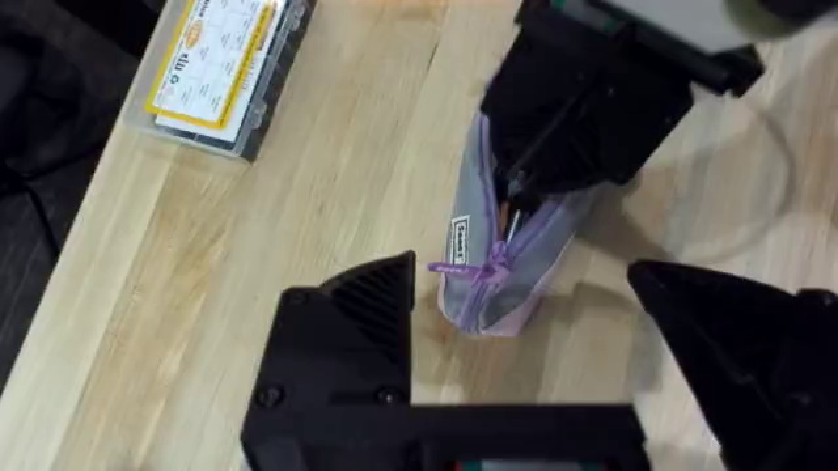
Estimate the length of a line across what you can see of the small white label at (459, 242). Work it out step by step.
True size: about 3.5 cm
Edges: (459, 263), (460, 216)
Size in pixels = sqrt((460 - 459)^2 + (263 - 216)^2) = 47 px
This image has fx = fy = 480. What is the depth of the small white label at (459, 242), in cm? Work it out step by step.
Distance from the camera = focal length * true size / size in pixels = 480 * 3.5 / 47 = 35.7 cm
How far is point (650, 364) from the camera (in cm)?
36.1
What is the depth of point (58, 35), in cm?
162.4
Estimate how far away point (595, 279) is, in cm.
38.2
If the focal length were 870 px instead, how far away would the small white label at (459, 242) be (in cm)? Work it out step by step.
Distance from the camera = focal length * true size / size in pixels = 870 * 3.5 / 47 = 64.8 cm
